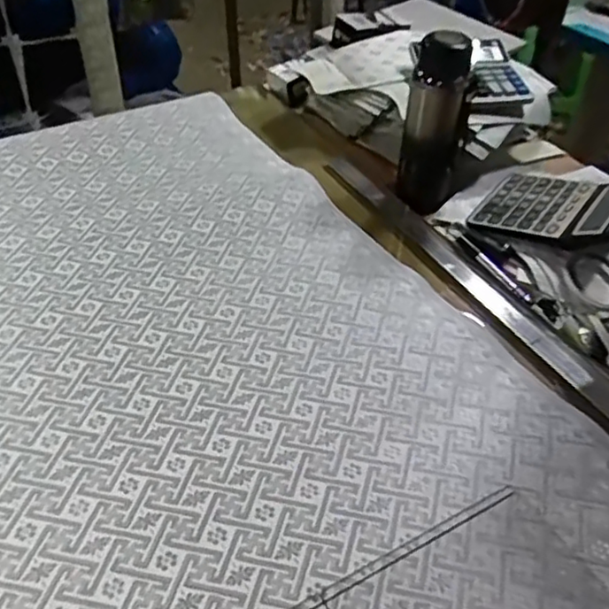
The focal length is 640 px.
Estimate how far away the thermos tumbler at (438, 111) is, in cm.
88.0
